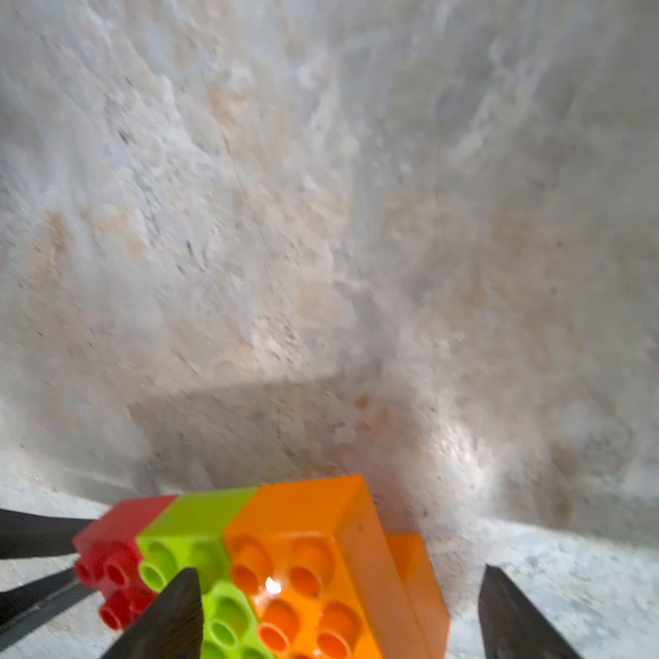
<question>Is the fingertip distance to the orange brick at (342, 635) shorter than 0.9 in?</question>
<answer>yes</answer>
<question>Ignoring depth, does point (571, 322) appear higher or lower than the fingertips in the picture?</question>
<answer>higher</answer>
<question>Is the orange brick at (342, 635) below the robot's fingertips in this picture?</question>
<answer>yes</answer>
